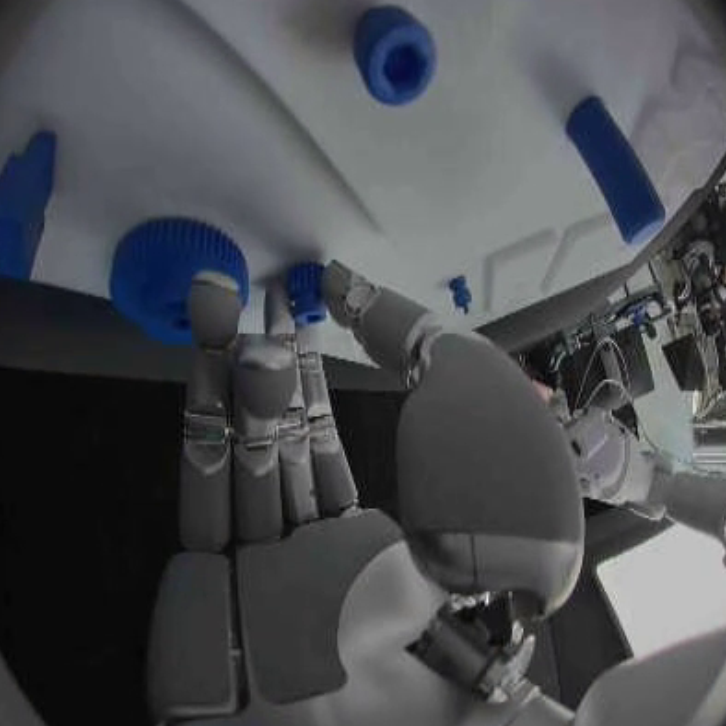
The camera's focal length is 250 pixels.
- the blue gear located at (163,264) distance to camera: 2.7 in
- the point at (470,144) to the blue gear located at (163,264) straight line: 4.4 in
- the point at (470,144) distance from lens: 2.6 in
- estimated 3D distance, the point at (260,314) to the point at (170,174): 3.8 in
